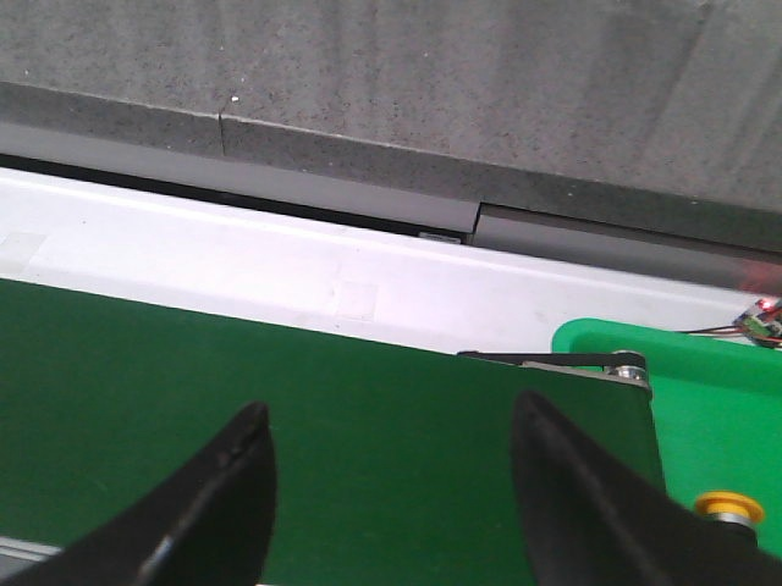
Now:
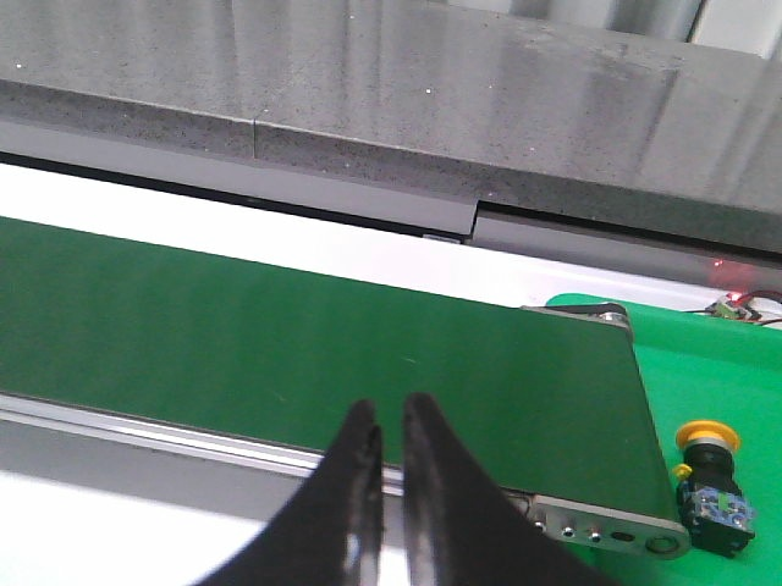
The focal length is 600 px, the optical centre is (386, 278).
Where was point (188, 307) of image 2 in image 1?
[140, 388]
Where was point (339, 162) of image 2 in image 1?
[320, 161]
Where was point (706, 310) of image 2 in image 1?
[735, 325]
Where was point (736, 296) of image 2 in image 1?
[768, 304]
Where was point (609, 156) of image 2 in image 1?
[634, 145]
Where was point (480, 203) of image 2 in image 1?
[483, 204]
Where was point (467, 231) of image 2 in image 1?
[468, 229]
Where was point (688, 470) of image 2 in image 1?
hidden
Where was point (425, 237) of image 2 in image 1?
[422, 236]
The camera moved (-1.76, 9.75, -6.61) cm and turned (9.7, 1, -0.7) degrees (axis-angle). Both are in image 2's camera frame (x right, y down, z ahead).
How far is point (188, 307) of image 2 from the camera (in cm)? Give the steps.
In image 1: (140, 388)
Lens distortion: small
Without the rotation = (140, 388) rotated by (-9.7, -1, 0.7) degrees = (114, 495)
Shift in y = 495 - 307 = 188 px
Pixels from centre = 495 - 278 = 217 px
Depth = (focal length × move down - pixels from centre × move ahead) / shift = (600 × 9.75 - 217 × (-6.61)) / 188 = (5850 - (-1434.37)) / 188 = 7284.37 / 188 = 38.7 cm
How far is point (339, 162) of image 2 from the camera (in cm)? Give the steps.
In image 1: (320, 161)
Lens distortion: small
Without the rotation = (320, 161) rotated by (-9.7, -1, 0.7) degrees = (311, 263)
Shift in y = 263 - 162 = 101 px
Pixels from centre = 263 - 278 = -15 px
Depth = (focal length × move down - pixels from centre × move ahead) / shift = (600 × 9.75 - (-15) × (-6.61)) / 101 = (5850 - 99.15) / 101 = 5750.85 / 101 = 56.9 cm
